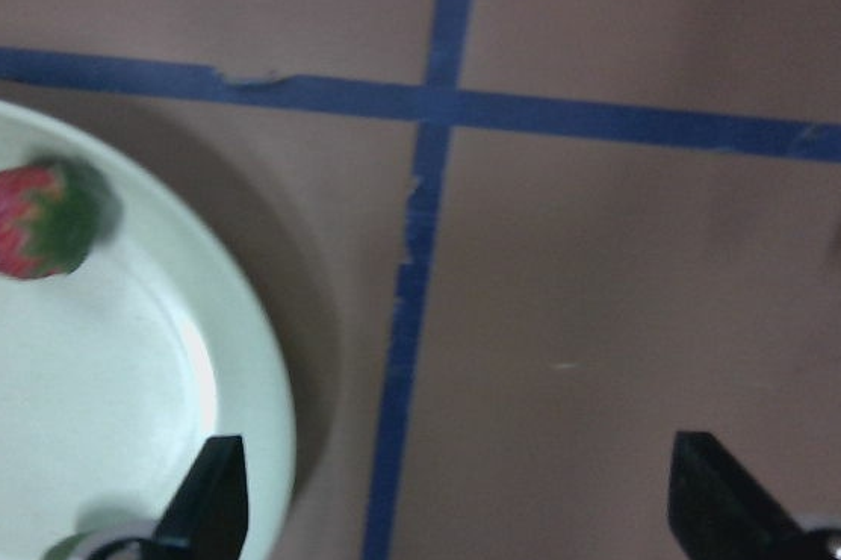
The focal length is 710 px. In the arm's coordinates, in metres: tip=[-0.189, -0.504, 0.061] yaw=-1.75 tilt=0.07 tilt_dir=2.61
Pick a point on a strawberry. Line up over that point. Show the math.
Strawberry: at (38, 217)
Where the gripper would land: (451, 355)
Gap right in the image: about -0.109 m
Gap up in the image: about 0.048 m
Image right, in the arm's axes = (cos(yaw), sin(yaw)) = (cos(-1.75), sin(-1.75)) = (-0.178, -0.984)
Image up, in the arm's axes = (-sin(yaw), cos(yaw)) = (0.984, -0.178)
Move = gap right * image right + gap up * image up = -0.109 * (-0.178, -0.984) + 0.048 * (0.984, -0.178) = (0.067, 0.099) m
Target = tip + move = (-0.189, -0.504) + (0.067, 0.099) = (-0.122, -0.405) m
Distance to move = sqrt(0.067^2 + 0.099^2) = 0.120 m
Lined up before moving (within 0.02 m)? 0.120 >= 0.02, so no
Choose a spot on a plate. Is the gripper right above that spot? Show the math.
Plate: at (68, 395)
Where the gripper would land: (451, 355)
Gap right in the image: about -0.123 m
Gap up in the image: about -0.013 m
Image right, in the arm's axes = (cos(yaw), sin(yaw)) = (cos(-1.75), sin(-1.75)) = (-0.178, -0.984)
Image up, in the arm's axes = (-sin(yaw), cos(yaw)) = (0.984, -0.178)
Move = gap right * image right + gap up * image up = -0.123 * (-0.178, -0.984) + (-0.013) * (0.984, -0.178) = (0.009, 0.123) m
Target = tip + move = (-0.189, -0.504) + (0.009, 0.123) = (-0.180, -0.381) m
Distance to move = sqrt(0.009^2 + 0.123^2) = 0.123 m
Lined up (within 0.02 m)? 0.123 >= 0.02, so no
